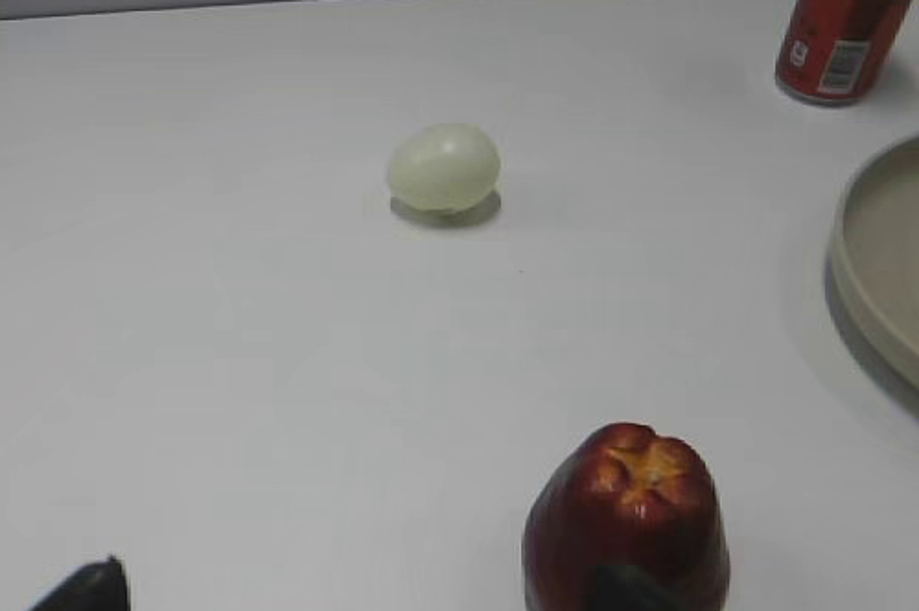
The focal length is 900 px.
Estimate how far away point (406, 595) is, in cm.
35.6
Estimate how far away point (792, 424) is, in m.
0.390
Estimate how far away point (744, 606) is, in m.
0.341
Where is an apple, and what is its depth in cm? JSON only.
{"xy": [627, 530], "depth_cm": 28.3}
